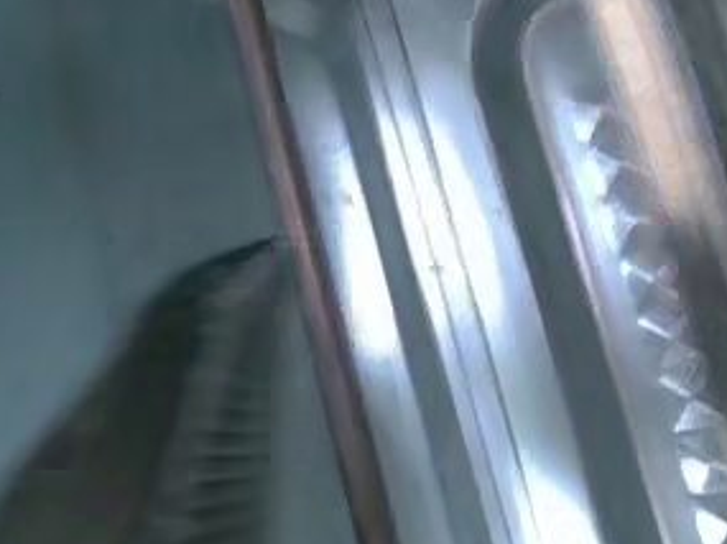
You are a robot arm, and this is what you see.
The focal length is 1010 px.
Is the camera more than 0.1 meters away from pixel (118, 386)? Answer yes or no. -> no
How far into the scene is pixel (610, 213), counting from the camera? -> 0.381 meters
What's the depth to pixel (146, 366)? -> 0.076 meters
Work out how far pixel (225, 376) is from the camera's viewpoint. -> 0.078 meters
Find the depth of pixel (679, 215). -> 0.095 meters
Can you estimate how far pixel (118, 386) is from pixel (225, 376)? -> 0.008 meters
